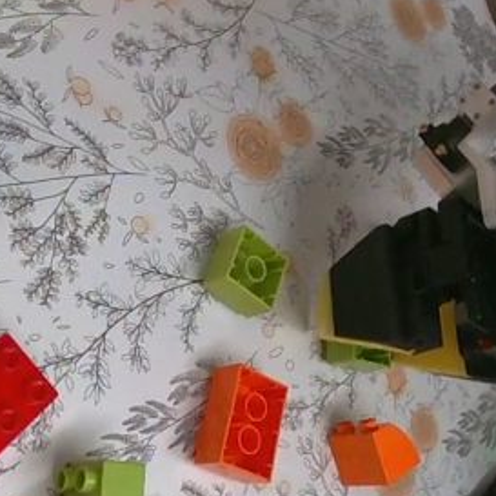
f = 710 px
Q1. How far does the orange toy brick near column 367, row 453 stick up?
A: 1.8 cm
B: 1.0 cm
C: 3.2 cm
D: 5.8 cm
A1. C

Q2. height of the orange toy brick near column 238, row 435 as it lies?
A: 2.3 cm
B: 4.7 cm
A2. A

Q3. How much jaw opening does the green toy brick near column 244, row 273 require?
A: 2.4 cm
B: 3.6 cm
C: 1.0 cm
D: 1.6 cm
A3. B

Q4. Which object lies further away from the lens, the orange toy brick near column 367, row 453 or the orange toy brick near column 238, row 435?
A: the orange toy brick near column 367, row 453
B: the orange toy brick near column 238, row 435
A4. A

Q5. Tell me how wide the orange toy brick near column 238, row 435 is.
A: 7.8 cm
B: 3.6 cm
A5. B

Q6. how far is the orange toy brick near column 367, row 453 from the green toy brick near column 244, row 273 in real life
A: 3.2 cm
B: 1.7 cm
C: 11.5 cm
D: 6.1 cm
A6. C

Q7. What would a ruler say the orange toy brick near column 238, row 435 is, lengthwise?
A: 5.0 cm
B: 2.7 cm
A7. A

